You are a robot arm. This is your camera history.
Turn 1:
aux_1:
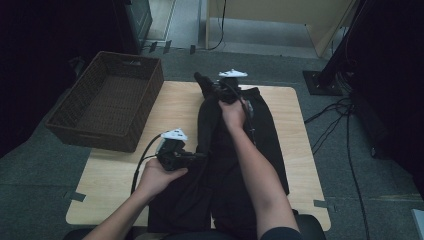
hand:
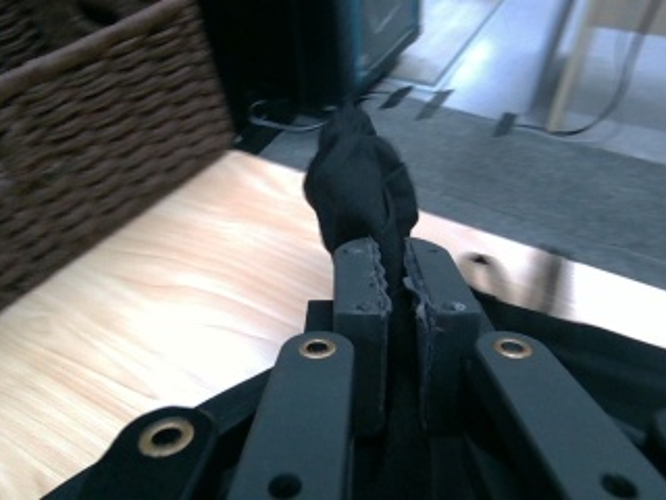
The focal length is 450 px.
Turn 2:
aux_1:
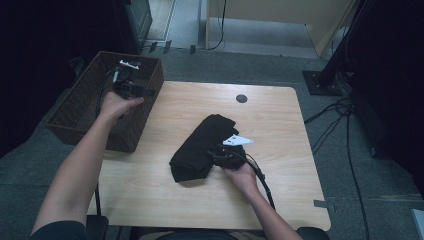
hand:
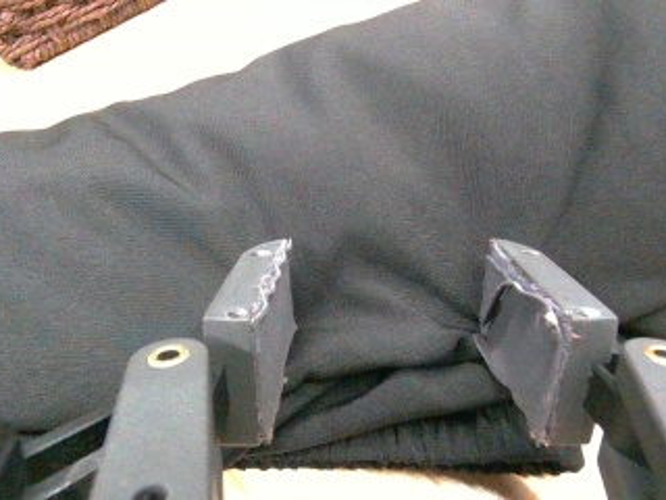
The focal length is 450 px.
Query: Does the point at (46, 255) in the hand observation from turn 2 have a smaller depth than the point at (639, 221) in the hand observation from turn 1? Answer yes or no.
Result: yes
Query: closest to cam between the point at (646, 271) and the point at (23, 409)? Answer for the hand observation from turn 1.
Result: point at (23, 409)
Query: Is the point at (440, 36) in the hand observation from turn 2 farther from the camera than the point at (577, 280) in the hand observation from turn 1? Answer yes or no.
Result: no
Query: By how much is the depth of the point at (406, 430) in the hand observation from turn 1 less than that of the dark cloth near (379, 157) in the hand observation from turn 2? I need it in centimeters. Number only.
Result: 3.7
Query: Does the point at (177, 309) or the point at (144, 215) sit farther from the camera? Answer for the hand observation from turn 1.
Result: point at (144, 215)
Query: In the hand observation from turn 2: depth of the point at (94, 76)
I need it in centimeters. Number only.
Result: 26.4
